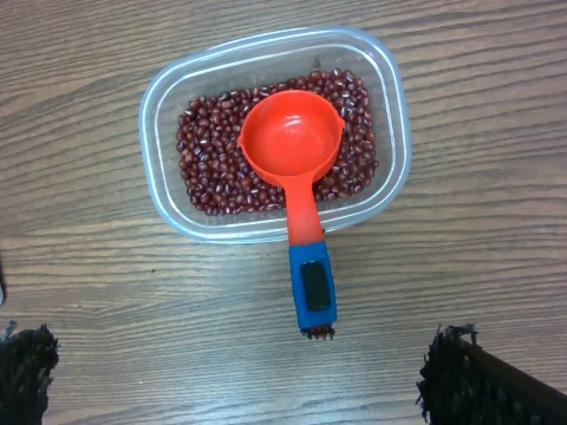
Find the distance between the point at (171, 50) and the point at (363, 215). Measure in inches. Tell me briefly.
The real-world distance between the point at (171, 50) and the point at (363, 215) is approximately 7.9 inches.
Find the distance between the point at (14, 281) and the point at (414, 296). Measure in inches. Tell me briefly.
The real-world distance between the point at (14, 281) and the point at (414, 296) is approximately 13.3 inches.
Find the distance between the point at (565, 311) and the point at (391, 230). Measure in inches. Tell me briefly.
The real-world distance between the point at (565, 311) and the point at (391, 230) is approximately 5.4 inches.
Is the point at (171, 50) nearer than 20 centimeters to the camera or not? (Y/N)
N
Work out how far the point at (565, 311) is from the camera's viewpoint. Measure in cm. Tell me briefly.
The point at (565, 311) appears at a camera distance of 30.1 centimeters.
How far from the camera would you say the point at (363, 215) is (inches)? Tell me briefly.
The point at (363, 215) has a depth from the camera of 9.0 inches.
